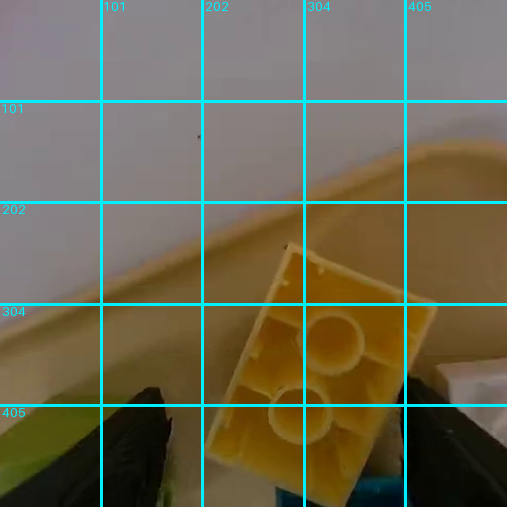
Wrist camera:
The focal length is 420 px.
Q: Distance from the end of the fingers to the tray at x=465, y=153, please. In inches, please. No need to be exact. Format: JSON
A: {"result_in": 3}
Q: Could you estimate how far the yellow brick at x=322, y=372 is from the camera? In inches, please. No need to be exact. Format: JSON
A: {"result_in": 3}
